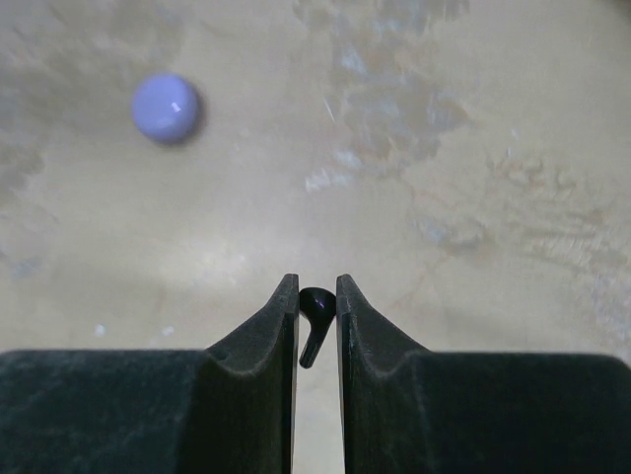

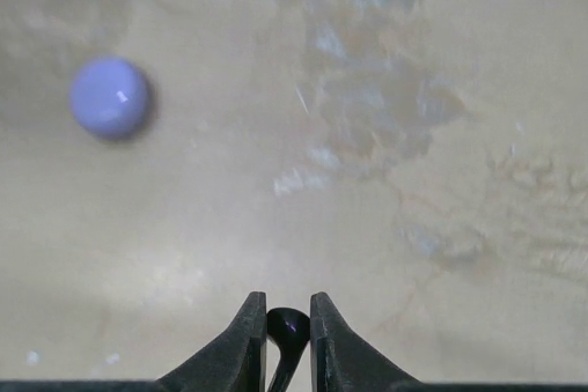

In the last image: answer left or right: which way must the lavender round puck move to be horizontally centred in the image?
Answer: right
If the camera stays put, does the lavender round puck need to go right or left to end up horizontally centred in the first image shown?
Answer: right
